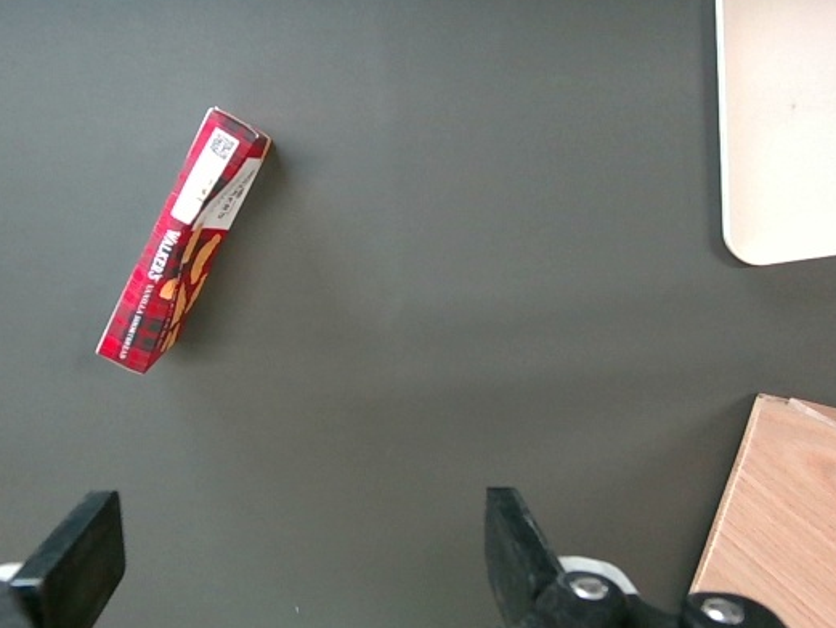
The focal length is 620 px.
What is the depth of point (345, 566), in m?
0.627
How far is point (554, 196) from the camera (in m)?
0.562
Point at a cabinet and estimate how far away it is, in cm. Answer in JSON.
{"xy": [783, 542], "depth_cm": 52.8}
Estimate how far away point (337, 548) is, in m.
0.623
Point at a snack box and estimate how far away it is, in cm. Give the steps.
Location: (180, 257)
Edge pixels: (126, 368), (241, 123)
Size in the image = √((241 − 126)² + (368 − 123)²) = 271 px
Real size ≈ 21.1 cm
Distance = focal length × real size ÷ size in the image = 620 × 21.1 ÷ 271 = 48.3 cm
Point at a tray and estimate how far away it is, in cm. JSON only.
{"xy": [783, 108], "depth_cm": 54.8}
